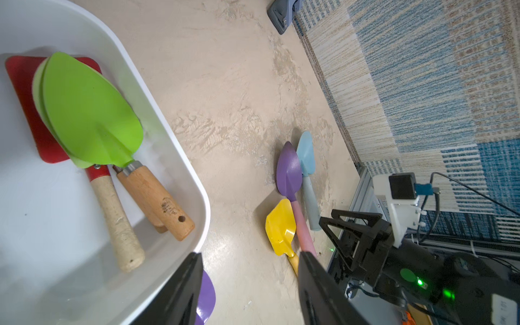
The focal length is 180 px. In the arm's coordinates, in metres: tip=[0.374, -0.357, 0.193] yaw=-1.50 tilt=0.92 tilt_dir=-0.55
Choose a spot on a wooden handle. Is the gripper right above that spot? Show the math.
Wooden handle: pixel (129, 252)
Spot straight below the gripper: (184, 234)
Gap right in the image ≈ -0.043 m
Gap up in the image ≈ -0.013 m
Image right, in the arm's axes = (cos(yaw), sin(yaw)) = (cos(-1.50), sin(-1.50)) = (0.071, -0.997)
Image up, in the arm's axes = (-sin(yaw), cos(yaw)) = (0.997, 0.071)
Move = gap right × image right + gap up × image up = -0.043 × (0.071, -0.997) + (-0.013) × (0.997, 0.071) = (-0.016, 0.042) m
New position = tip + move = (0.374, -0.357) + (-0.016, 0.042) = (0.358, -0.315) m
Distance to move = √((-0.016)² + 0.042²) = 0.045 m
Lined up (within 0.02 m)? 0.045 ≥ 0.02, so no
